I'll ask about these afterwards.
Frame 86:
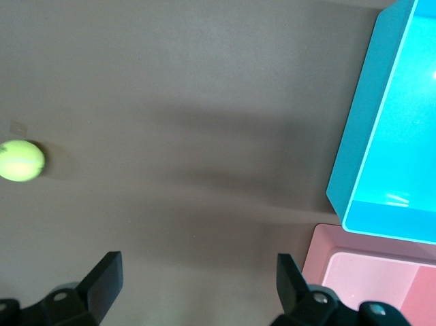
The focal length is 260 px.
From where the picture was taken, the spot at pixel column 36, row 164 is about 43.8 cm away.
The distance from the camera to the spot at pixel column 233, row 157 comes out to 45.5 cm.
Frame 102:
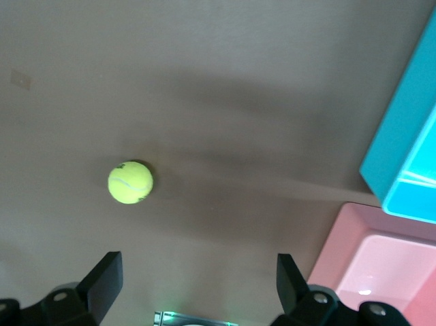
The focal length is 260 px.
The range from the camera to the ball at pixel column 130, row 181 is 40.0 cm.
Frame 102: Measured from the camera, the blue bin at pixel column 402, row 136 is 33.4 cm away.
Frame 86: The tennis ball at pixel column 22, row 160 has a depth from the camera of 42.4 cm.
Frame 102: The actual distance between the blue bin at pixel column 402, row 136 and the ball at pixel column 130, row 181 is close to 38.1 cm.
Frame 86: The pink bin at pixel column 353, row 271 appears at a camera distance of 51.5 cm.
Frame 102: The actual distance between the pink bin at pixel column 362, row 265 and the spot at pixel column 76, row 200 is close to 55.7 cm.
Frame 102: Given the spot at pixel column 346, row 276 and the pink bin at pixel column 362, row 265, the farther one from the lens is the pink bin at pixel column 362, row 265.
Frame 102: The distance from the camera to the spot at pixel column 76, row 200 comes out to 48.5 cm.
